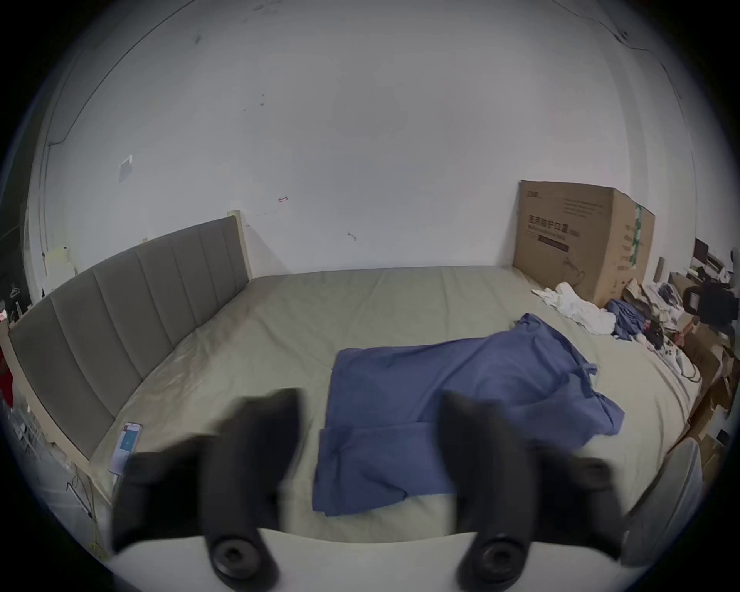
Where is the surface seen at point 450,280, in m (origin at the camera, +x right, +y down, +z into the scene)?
(0.352, -0.073, 0.917)

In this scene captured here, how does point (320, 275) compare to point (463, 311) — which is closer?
point (463, 311)

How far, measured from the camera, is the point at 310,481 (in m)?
0.24

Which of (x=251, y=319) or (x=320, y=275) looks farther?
(x=320, y=275)

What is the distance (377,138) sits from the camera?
858mm

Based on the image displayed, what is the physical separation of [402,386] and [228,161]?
1.29 m

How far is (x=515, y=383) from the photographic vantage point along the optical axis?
38.0 centimetres

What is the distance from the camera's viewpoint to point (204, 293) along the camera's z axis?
71.2 centimetres

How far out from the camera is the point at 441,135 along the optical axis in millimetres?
840

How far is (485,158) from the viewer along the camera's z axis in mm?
876

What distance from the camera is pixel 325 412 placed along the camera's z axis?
0.36 metres

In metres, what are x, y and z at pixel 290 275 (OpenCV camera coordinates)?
(-0.423, -0.115, 1.112)

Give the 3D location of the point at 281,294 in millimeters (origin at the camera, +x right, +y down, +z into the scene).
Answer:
(-369, -10, 872)

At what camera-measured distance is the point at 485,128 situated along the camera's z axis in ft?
2.62

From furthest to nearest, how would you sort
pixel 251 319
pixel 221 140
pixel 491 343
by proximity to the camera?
pixel 221 140
pixel 251 319
pixel 491 343

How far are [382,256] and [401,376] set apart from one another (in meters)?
0.77

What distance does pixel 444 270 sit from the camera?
1039 millimetres

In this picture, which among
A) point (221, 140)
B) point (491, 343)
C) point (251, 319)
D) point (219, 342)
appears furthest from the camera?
point (221, 140)

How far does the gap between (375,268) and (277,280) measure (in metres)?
0.51

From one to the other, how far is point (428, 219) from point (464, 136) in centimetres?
48.6

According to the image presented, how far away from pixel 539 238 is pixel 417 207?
0.65m

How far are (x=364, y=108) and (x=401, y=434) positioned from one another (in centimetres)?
121.7

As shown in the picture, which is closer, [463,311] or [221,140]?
[463,311]
